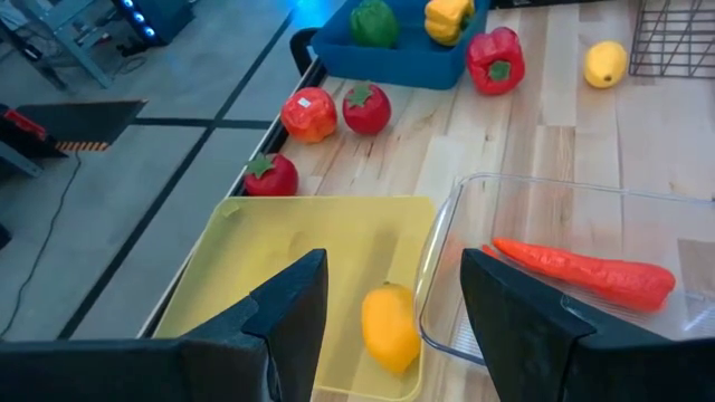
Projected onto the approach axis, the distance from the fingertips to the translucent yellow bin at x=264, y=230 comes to 32.2 cm.
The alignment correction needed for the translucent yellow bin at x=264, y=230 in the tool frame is 13.4 cm left and 13.1 cm down.
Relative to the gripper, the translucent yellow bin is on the left.
